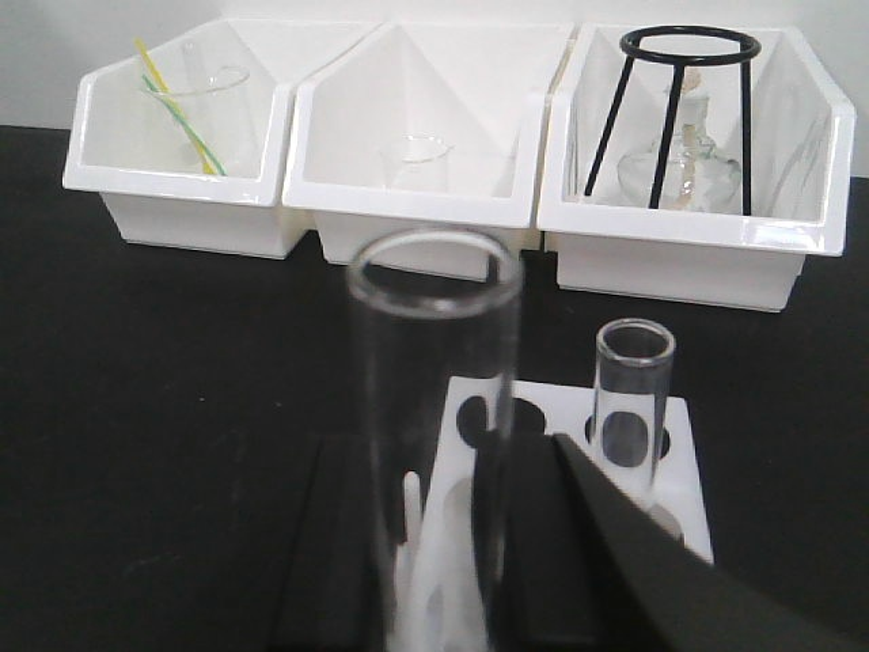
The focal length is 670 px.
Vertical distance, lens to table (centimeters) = 23.5
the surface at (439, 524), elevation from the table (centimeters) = 15.3
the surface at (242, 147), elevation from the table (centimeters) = 5.3
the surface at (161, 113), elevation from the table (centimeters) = 7.7
